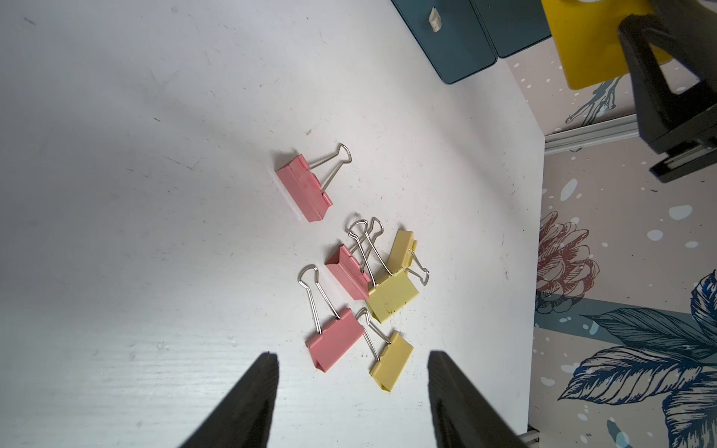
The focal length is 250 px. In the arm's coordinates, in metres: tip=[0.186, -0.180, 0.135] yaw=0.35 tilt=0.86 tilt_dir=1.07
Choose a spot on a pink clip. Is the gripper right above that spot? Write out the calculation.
Pink clip: at (300, 181)
Spot straight below the gripper: (245, 298)
Error right in the picture ≈ 0.037 m
Error up in the picture ≈ 0.086 m
Picture right, in the arm's axes = (cos(yaw), sin(yaw)) = (cos(0.35), sin(0.35)) = (0.939, 0.343)
Picture up, in the arm's axes = (-sin(yaw), cos(yaw)) = (-0.343, 0.939)
Move = error right * picture right + error up * picture up = 0.037 * (0.939, 0.343) + 0.086 * (-0.343, 0.939) = (0.005, 0.093) m
Goal = tip + move = (0.186, -0.180) + (0.005, 0.093) = (0.191, -0.087) m
Length of the move = sqrt(0.005^2 + 0.093^2) = 0.093 m
Lined up (within 0.02 m)? 0.093 >= 0.02, so no
